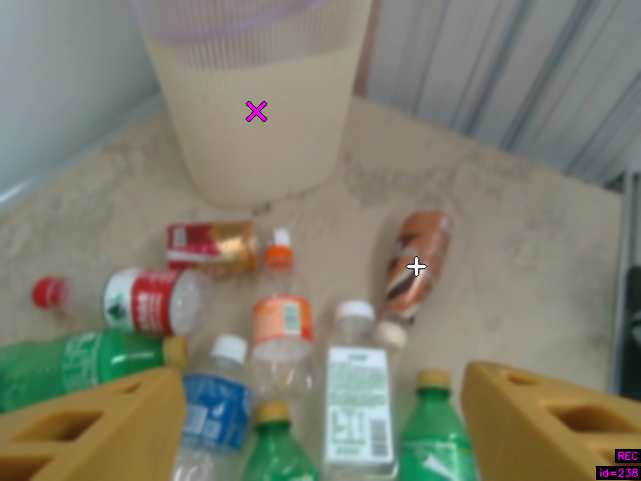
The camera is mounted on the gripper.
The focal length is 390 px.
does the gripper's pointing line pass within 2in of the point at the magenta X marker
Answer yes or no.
no

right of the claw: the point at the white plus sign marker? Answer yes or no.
yes

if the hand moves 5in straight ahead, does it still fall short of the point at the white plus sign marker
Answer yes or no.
yes

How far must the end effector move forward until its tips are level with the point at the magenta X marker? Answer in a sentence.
The forward distance from the fingertips along the gripper's pointing direction to the point at the magenta X marker is 13.5in.

